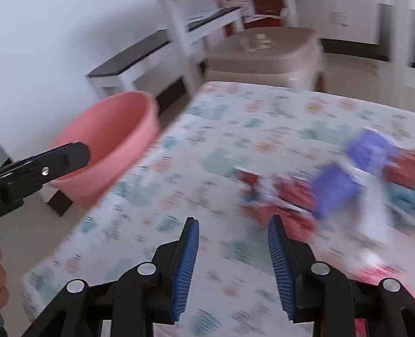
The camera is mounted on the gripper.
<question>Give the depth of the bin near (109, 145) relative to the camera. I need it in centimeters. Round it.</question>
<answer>47 cm</answer>
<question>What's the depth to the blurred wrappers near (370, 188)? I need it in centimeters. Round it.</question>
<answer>18 cm</answer>
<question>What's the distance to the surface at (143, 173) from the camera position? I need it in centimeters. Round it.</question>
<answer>30 cm</answer>
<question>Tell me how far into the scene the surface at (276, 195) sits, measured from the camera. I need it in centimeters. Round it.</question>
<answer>20 cm</answer>
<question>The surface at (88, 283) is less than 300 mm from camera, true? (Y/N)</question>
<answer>Y</answer>
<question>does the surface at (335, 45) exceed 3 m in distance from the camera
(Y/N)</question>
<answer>N</answer>
